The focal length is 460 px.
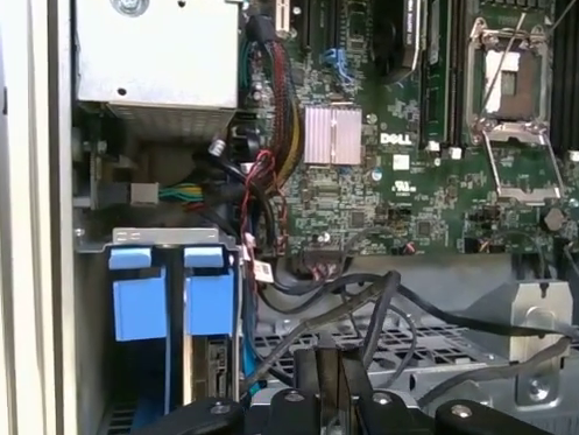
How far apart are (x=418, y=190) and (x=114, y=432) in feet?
0.89

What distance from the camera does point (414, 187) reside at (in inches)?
14.56

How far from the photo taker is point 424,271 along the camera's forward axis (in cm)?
39.0

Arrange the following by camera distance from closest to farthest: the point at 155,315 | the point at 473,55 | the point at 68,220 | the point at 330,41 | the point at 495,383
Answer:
the point at 68,220 → the point at 155,315 → the point at 495,383 → the point at 330,41 → the point at 473,55

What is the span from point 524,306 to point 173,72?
0.867 ft

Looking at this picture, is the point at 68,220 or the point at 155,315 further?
the point at 155,315

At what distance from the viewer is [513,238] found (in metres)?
0.39

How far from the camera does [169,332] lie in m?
0.21

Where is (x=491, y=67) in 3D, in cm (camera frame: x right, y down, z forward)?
(16.4, -12.3, 37.7)

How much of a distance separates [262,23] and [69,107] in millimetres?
139

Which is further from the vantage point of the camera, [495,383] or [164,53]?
[495,383]

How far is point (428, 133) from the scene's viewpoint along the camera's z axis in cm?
35.6

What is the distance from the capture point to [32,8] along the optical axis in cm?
32.2

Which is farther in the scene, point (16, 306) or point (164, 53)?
point (16, 306)

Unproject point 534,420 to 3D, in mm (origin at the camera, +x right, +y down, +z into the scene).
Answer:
(168, 139, 311)

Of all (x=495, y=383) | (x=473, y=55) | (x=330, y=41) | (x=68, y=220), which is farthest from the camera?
(x=473, y=55)

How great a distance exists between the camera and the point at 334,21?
0.34 meters

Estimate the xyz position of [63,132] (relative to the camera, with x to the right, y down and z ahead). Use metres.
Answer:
(-0.085, -0.032, 0.173)

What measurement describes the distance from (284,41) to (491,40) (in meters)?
0.17

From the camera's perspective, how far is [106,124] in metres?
0.21

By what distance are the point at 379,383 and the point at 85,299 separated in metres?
0.18

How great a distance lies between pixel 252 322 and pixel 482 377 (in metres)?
0.14

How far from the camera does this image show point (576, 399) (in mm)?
319
